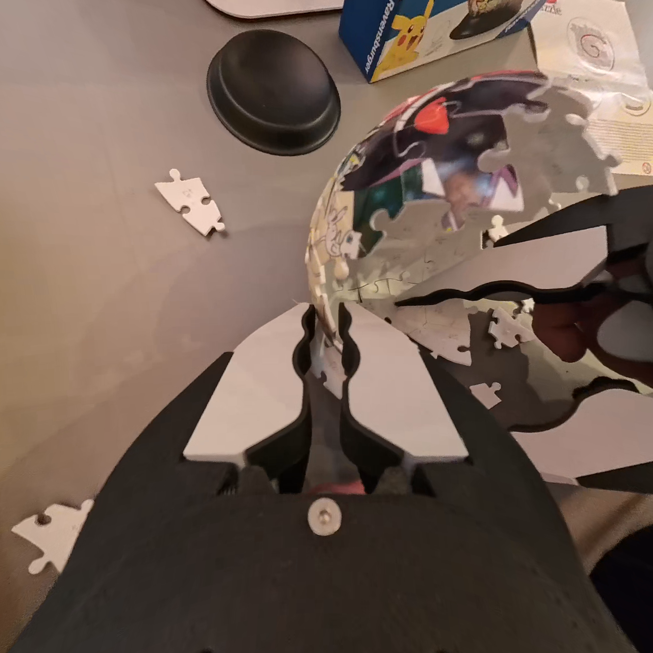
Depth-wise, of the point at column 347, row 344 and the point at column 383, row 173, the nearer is the point at column 383, row 173.
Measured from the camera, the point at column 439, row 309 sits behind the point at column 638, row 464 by 0.093 meters.
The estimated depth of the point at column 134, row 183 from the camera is 0.163 meters.
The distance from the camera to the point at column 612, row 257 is 0.112 meters.
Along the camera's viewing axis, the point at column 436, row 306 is 0.190 meters out.
